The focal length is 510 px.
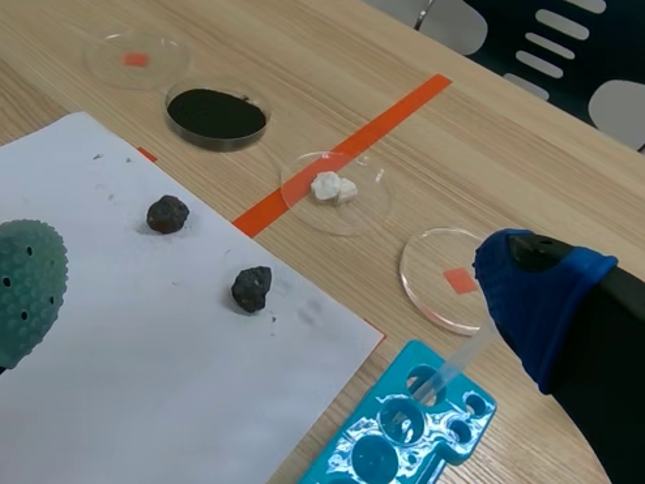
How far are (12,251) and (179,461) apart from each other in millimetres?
206

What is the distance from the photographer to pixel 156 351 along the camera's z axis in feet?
0.973

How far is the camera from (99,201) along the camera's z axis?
1.165 feet

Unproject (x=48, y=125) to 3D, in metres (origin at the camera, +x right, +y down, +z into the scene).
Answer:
(-0.212, -0.090, 0.390)

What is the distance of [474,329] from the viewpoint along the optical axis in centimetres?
34.9

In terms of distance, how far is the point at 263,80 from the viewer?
484mm

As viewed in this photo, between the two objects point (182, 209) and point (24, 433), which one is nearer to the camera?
point (24, 433)

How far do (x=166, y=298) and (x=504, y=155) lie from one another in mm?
338

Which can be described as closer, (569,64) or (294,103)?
(294,103)

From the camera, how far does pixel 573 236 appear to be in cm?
43.2

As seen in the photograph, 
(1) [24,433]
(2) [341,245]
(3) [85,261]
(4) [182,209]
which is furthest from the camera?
(2) [341,245]

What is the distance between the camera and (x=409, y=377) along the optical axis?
11.77 inches

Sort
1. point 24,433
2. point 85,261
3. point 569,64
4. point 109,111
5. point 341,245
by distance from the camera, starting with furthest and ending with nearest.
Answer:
1. point 569,64
2. point 109,111
3. point 341,245
4. point 85,261
5. point 24,433

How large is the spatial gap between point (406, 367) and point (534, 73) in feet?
3.415

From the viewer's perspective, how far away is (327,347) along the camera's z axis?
0.319 metres

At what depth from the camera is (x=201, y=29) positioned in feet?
1.703

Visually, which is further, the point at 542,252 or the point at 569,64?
the point at 569,64

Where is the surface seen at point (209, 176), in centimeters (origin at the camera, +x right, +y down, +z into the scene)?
(-8.7, -5.0, 39.2)

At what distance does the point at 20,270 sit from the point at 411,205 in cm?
35.1

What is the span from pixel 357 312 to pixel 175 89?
25.9cm

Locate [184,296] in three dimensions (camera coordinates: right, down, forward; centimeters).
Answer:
(-8.7, 3.4, 32.2)

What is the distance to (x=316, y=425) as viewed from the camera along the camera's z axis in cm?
28.8

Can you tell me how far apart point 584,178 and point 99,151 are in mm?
434
